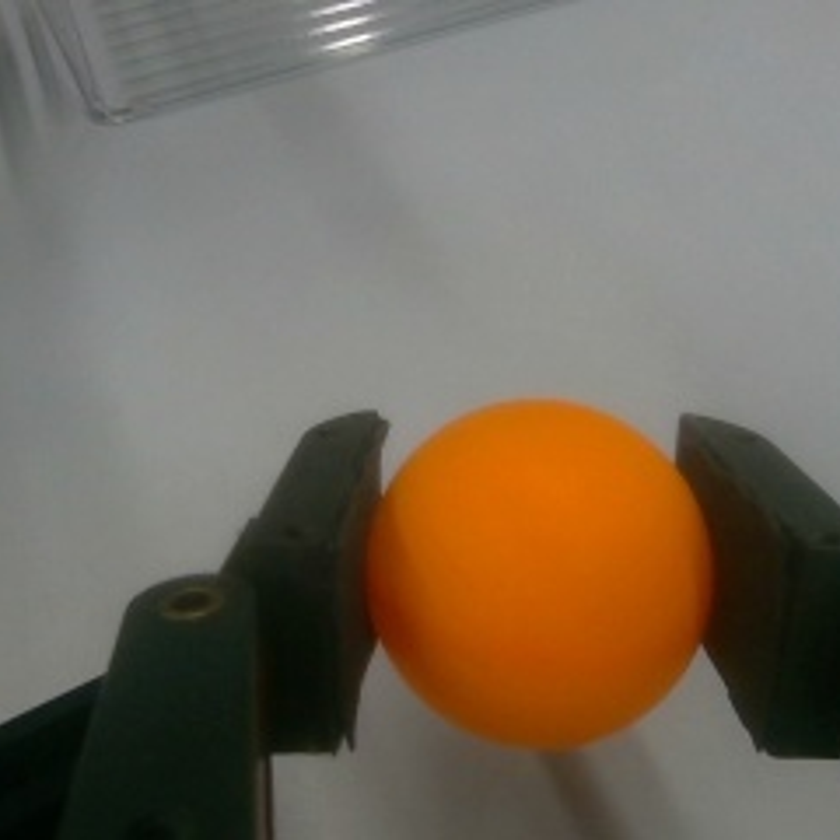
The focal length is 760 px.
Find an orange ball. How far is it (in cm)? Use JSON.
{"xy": [537, 561], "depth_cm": 6.7}
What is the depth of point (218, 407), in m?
0.170
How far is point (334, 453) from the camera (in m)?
0.088
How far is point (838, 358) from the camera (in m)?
0.178
